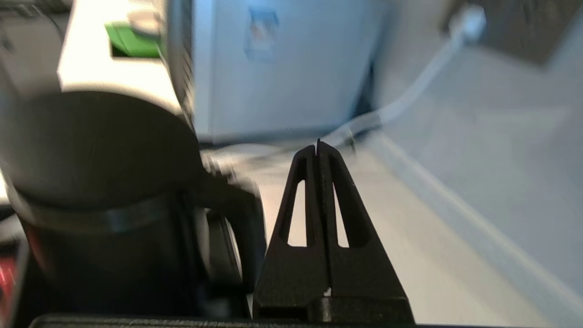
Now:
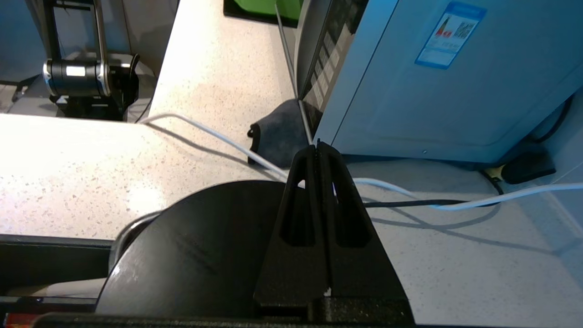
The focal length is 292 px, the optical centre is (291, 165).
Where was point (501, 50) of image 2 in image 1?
[302, 41]
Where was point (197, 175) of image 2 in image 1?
hidden
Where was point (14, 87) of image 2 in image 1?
out of view
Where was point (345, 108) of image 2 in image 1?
[209, 100]
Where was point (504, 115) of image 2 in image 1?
[332, 87]
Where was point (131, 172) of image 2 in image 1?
hidden
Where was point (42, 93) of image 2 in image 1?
out of view
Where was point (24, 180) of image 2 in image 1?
out of view
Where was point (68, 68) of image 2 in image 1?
out of view
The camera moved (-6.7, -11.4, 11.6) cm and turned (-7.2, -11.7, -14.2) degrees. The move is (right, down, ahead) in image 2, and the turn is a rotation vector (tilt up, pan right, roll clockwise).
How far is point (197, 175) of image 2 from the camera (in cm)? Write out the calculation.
In image 1: hidden, so can't triangulate
Depth ≈ 36.0 cm
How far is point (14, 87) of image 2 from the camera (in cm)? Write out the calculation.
In image 1: out of view, so can't triangulate
Depth ≈ 123.5 cm
